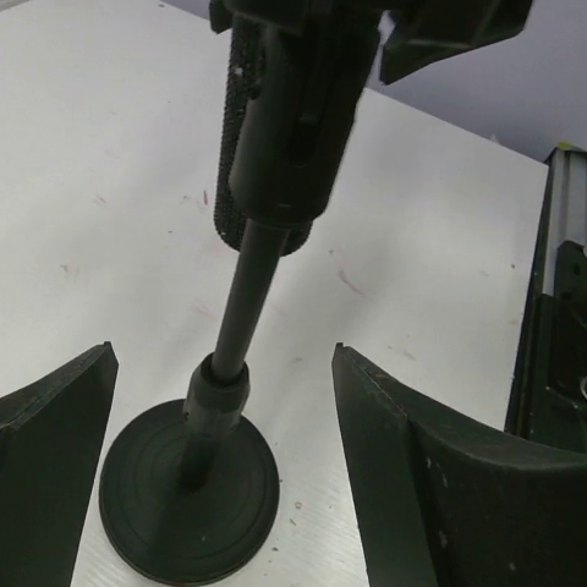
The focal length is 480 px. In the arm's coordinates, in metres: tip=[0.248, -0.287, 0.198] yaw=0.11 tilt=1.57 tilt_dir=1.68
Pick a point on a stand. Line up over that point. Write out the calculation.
Stand: pixel (190, 476)
Going straight down, the gripper lands at: (208, 429)
Gap right in the image ~ -0.002 m
Gap up in the image ~ 0.018 m, after correcting for the viewing angle (in raw pixels, the point is below the landing spot)
Image right, in the arm's axes = (cos(yaw), sin(yaw)) = (cos(0.11), sin(0.11)) = (0.994, 0.110)
Image up, in the arm's axes = (-sin(yaw), cos(yaw)) = (-0.110, 0.994)
Move = gap right * image right + gap up * image up = -0.002 * (0.994, 0.110) + 0.018 * (-0.110, 0.994) = (-0.004, 0.018) m
Goal = tip + move = (0.248, -0.287) + (-0.004, 0.018) = (0.244, -0.269) m
Length of the move = sqrt((-0.004)**2 + 0.018**2) = 0.018 m
Lined up before moving (within 0.02 m)? 0.018 < 0.02, so yes
